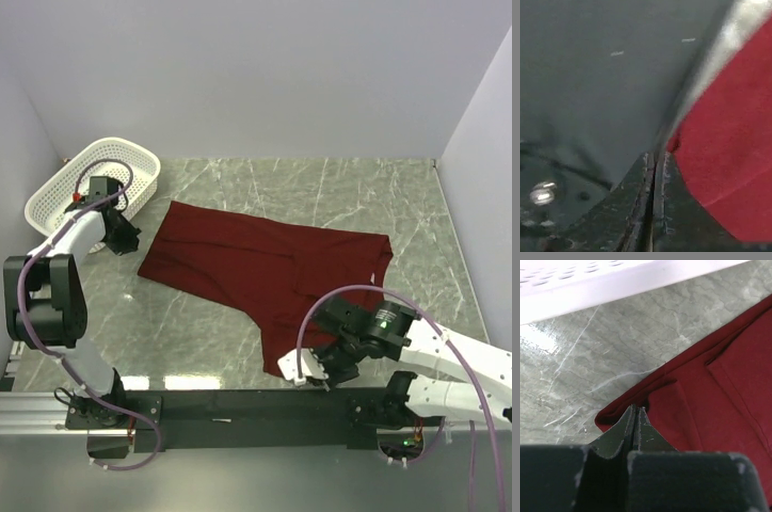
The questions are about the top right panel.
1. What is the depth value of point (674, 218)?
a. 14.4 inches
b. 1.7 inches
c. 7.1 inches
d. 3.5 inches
d. 3.5 inches
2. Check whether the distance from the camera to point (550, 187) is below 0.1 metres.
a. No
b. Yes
a. No
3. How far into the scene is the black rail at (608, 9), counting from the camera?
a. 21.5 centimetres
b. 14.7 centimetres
a. 21.5 centimetres
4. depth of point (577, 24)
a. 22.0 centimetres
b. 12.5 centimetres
a. 22.0 centimetres
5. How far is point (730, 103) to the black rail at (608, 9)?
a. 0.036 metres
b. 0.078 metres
b. 0.078 metres
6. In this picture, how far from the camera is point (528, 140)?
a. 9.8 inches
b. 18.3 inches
a. 9.8 inches
